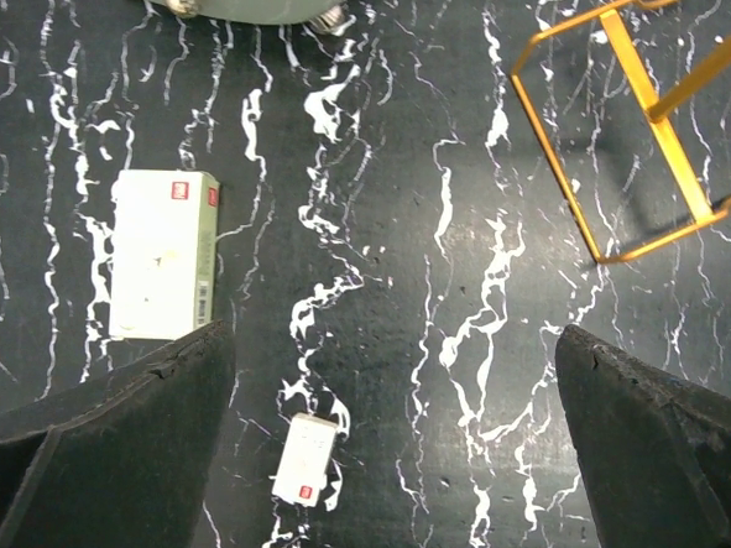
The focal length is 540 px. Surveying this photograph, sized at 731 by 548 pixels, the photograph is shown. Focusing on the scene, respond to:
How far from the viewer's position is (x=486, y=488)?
36.7 cm

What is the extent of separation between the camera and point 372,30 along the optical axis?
38.7cm

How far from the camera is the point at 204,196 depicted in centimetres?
36.9

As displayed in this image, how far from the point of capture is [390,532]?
0.37 meters

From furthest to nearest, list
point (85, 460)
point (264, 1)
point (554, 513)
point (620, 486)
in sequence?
point (554, 513) > point (264, 1) > point (620, 486) > point (85, 460)

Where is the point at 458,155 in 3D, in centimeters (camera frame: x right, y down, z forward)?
(6.7, -8.4, 37.7)

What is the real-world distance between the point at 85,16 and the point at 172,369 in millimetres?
405

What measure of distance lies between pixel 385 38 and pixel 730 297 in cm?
30.5

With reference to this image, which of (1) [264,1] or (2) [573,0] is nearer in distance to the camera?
(1) [264,1]

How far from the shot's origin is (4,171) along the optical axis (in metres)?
0.41

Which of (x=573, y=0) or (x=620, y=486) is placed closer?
(x=620, y=486)

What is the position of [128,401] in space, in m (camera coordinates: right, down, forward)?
(-0.040, 0.022, 0.094)

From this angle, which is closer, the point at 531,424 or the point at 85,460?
the point at 85,460

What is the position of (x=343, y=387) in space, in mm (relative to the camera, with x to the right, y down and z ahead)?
(-15, 80, 380)

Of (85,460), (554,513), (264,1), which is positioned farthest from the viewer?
(554,513)

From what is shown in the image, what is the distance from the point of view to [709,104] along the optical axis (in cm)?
35.9

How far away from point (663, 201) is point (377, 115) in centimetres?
21.1

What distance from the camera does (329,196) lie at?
0.39 metres

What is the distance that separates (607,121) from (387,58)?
16.4 cm

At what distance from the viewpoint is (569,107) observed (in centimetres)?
37.0

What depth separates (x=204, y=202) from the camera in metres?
0.37

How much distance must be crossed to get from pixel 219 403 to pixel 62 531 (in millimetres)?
64

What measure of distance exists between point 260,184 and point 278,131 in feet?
0.13
